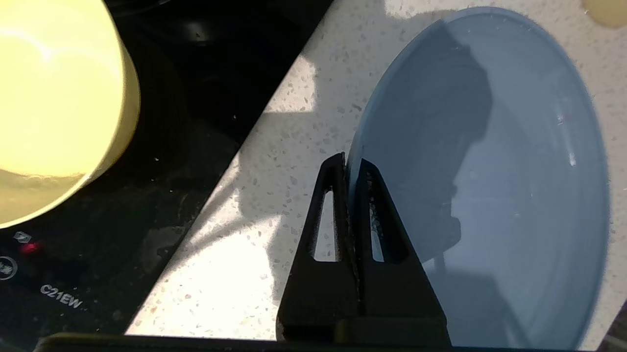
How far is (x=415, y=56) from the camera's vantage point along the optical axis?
0.495ft

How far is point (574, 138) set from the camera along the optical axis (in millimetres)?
192

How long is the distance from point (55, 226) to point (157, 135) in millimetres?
71

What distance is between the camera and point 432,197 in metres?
0.174

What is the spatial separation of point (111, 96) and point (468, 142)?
0.193 metres

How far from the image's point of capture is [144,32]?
16.5 cm

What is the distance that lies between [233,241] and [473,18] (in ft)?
0.564

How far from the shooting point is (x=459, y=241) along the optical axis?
0.183 metres

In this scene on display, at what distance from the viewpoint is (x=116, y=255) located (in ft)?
0.565

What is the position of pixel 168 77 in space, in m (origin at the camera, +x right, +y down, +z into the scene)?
(-0.077, -0.055, 0.171)

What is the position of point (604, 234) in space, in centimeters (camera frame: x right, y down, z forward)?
(17.7, 3.4, 18.9)

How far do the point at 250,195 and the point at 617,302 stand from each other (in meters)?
0.279

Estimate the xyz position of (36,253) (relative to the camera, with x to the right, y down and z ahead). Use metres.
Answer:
(-0.143, 0.039, 0.164)

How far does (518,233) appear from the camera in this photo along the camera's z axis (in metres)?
0.195

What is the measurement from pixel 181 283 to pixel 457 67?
0.630 ft

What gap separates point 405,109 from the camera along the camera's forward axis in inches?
6.22

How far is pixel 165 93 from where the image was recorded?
17.1 cm
